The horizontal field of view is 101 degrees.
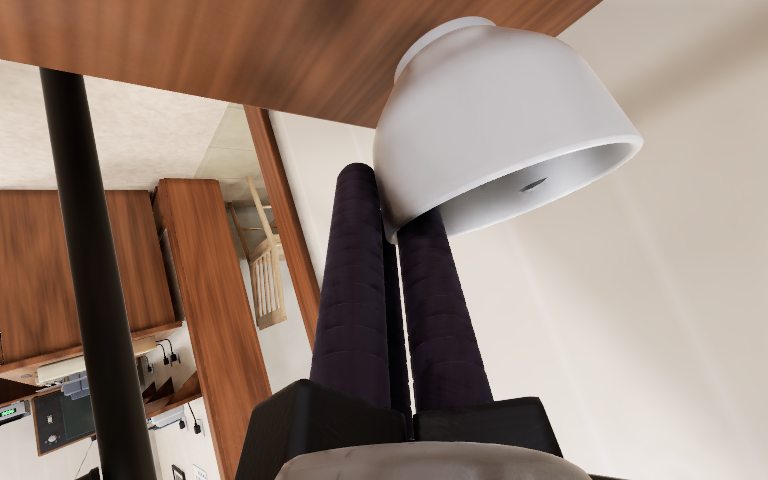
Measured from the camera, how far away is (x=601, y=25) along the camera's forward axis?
318 mm

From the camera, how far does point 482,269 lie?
0.438m

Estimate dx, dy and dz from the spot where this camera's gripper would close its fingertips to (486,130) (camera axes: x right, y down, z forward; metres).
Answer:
(0.027, -0.007, -0.059)

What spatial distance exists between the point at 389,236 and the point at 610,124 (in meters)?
0.069

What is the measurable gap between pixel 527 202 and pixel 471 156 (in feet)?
0.272

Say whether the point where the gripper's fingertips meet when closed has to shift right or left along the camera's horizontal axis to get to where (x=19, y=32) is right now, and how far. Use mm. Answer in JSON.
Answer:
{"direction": "left", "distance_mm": 144}

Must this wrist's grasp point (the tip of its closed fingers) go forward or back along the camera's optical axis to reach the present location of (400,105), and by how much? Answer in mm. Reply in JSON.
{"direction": "back", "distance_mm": 42}

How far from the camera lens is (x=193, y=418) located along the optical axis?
177.9cm

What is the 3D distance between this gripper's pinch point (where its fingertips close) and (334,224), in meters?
0.046

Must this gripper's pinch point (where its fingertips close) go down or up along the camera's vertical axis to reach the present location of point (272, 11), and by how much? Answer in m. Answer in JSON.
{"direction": "up", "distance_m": 0.088}

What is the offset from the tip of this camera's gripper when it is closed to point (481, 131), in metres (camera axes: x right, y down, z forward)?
(0.026, -0.007, -0.059)

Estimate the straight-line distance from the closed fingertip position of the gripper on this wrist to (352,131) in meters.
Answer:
0.492

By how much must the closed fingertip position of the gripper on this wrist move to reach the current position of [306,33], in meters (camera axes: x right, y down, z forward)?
(-0.040, -0.089, 0.030)

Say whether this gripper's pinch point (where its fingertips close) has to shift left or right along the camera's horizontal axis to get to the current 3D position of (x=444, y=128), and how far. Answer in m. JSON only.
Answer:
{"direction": "right", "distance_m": 0.017}

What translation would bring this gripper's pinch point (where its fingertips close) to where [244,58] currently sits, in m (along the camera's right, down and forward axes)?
(-0.074, -0.077, 0.032)

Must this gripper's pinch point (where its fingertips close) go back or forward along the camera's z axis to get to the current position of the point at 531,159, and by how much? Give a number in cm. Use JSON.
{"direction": "back", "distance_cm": 6.4}

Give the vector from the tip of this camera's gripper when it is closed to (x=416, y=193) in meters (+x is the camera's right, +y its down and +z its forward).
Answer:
(0.010, 0.008, -0.049)

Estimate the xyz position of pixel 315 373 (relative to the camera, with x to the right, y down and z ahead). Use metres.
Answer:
(-0.014, 0.026, 0.063)

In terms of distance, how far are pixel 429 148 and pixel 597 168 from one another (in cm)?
7.6

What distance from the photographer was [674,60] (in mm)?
284
